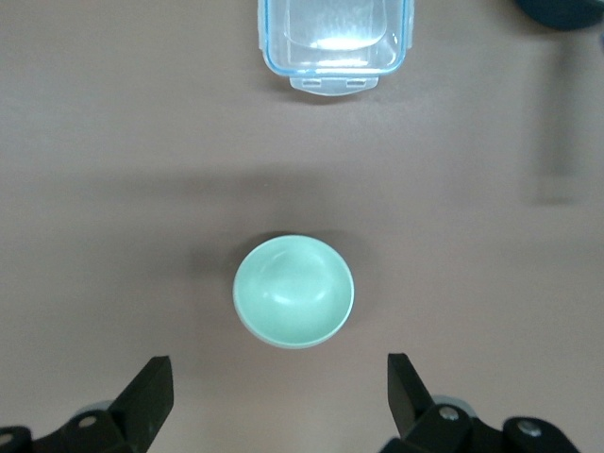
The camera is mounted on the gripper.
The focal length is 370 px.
From the image, the width of the green bowl at pixel 293,287 is estimated at 137 mm.
From where the picture was taken, the green bowl at pixel 293,287 is about 453 mm away.
